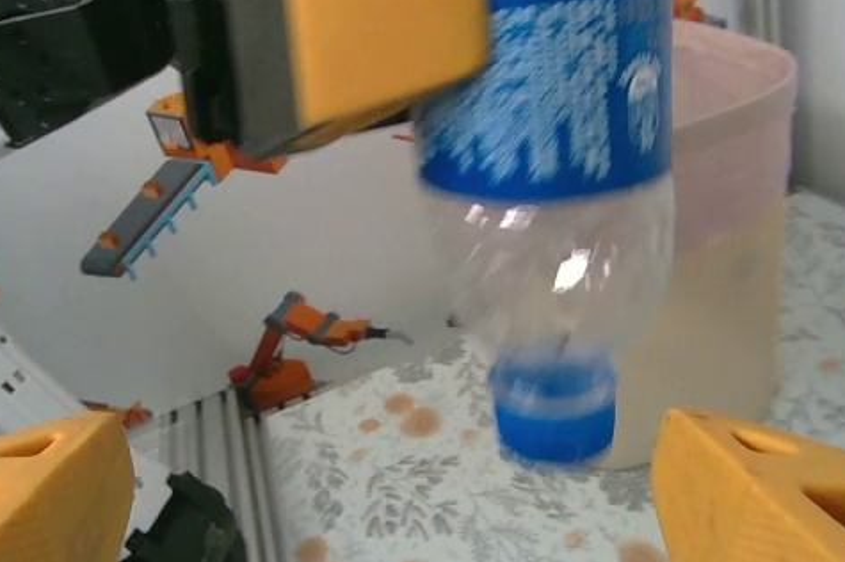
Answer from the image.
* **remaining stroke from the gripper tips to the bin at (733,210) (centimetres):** 33.7
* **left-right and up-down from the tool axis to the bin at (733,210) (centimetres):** 22.7 right, then 14.3 down
